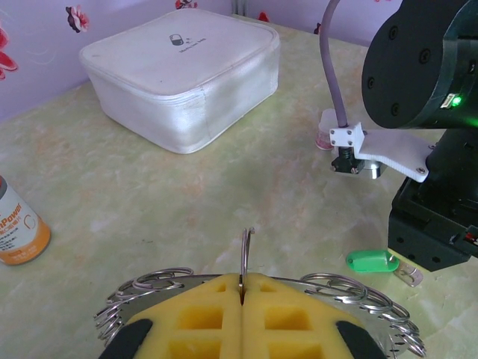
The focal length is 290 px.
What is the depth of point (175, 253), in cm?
30.7
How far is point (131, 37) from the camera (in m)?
0.459
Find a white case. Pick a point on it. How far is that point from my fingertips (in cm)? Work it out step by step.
Where the fingertips would meet: at (242, 271), depth ≈ 9.5 cm
White case: at (176, 78), depth ≈ 37.3 cm
Ahead = object depth - fingertip depth = 37.3 - 9.5 = 27.8 cm
Right of the fingertips ≈ -8.1 cm
Down from the fingertips ≈ -15.8 cm
Distance = √(ahead² + right² + down²) = √(27.8² + (-8.1)² + (-15.8)²) = 33.0 cm
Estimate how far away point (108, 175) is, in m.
0.387
